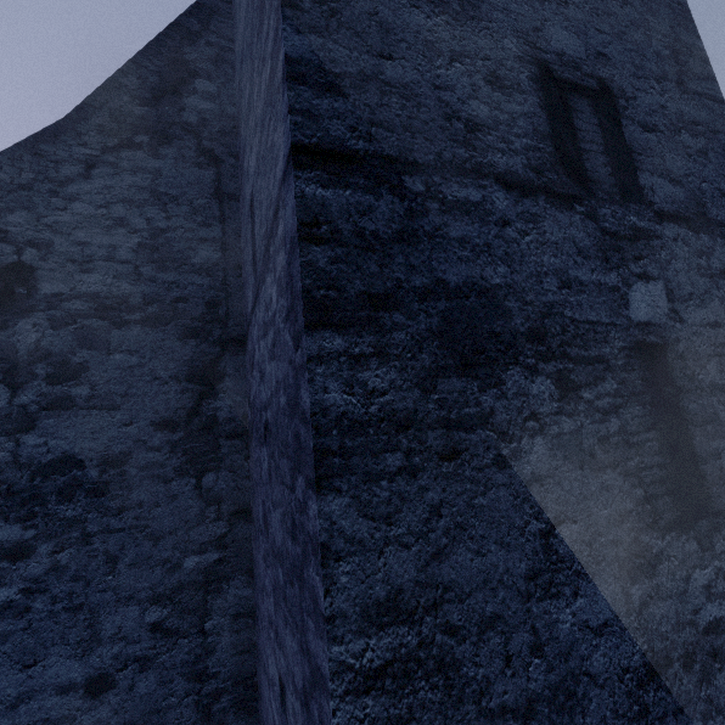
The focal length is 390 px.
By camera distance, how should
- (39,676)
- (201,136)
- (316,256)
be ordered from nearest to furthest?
(316,256) < (39,676) < (201,136)

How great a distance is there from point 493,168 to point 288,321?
4.01ft

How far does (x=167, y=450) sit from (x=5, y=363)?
1.40 metres

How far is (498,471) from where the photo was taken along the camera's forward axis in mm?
1455

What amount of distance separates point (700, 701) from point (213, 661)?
10.2 ft

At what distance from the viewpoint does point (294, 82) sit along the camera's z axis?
156 cm

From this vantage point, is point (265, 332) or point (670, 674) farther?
point (265, 332)

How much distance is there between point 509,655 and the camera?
130 centimetres

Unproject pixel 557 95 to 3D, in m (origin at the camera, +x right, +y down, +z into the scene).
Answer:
(1.10, -1.50, 2.17)

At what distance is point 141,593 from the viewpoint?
3.04m

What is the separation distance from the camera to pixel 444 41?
6.37ft

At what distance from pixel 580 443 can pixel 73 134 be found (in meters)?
4.87

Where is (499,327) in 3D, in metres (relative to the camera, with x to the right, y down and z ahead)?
(0.57, -0.14, 1.62)

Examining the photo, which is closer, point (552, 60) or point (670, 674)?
point (670, 674)

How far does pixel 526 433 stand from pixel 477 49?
1980 mm

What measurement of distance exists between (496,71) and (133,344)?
3.36 metres

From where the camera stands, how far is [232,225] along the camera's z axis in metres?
4.01

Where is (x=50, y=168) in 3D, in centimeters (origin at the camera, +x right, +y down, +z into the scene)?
(-283, -176, 353)

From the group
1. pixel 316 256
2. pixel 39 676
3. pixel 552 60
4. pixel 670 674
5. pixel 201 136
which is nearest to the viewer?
pixel 316 256

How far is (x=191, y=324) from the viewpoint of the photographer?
12.0 feet

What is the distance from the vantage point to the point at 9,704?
2651 millimetres

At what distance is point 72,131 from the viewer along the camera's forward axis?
3.67 m

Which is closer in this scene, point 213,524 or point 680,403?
point 680,403
